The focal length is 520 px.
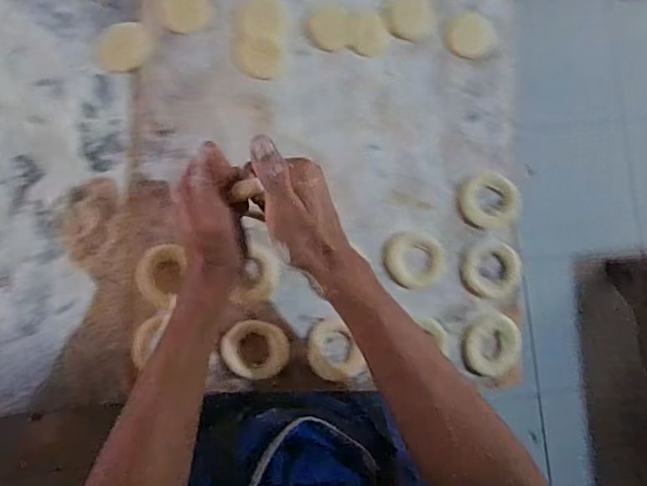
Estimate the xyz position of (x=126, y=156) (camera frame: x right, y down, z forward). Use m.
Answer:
(-0.203, -0.090, 0.538)

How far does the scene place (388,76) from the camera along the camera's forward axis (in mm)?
570

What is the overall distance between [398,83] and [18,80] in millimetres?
392

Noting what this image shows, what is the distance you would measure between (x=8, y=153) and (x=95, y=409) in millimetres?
267

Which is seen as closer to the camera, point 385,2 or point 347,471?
point 347,471

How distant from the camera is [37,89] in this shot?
53.0 centimetres

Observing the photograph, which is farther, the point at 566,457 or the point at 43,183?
the point at 566,457

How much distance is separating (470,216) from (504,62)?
0.19 m

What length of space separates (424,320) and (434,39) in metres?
0.31

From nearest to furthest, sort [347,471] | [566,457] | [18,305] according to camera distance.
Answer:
[347,471] → [18,305] → [566,457]

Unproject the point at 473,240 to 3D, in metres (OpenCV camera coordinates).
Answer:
(0.162, -0.003, 0.564)

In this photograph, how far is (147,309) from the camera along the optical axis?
52.2 centimetres

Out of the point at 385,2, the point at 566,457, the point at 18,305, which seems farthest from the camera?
the point at 566,457

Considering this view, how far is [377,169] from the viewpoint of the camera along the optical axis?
0.57m

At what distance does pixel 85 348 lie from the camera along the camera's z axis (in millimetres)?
518

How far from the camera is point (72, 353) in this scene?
517 millimetres

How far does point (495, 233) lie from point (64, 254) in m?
0.45

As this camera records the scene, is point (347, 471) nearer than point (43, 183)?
Yes

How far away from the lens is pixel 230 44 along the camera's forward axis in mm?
555

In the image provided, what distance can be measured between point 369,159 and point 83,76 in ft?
1.02

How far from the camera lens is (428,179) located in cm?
56.6

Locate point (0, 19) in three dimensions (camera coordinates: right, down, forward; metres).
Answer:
(-0.327, -0.226, 0.528)

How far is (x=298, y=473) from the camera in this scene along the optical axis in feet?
1.50
